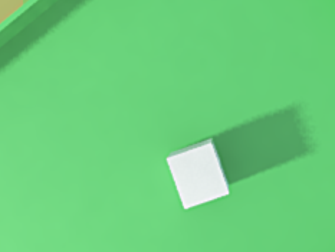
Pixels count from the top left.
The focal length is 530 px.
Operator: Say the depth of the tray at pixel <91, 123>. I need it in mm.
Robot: 257 mm
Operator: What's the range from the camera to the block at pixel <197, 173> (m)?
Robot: 0.234 m
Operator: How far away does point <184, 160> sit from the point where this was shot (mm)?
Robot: 234 mm
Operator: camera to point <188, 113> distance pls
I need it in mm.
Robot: 251 mm
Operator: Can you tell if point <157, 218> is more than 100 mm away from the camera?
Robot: Yes
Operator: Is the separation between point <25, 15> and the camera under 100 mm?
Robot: No
